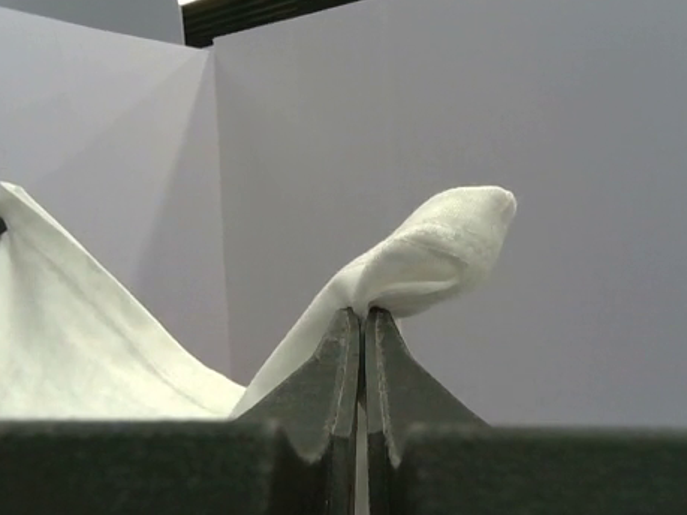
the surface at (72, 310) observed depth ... 14.7 in.
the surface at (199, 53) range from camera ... 42.3 in.
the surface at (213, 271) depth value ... 44.7 in.
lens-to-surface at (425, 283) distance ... 5.2 in.
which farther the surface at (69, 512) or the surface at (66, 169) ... The surface at (66, 169).
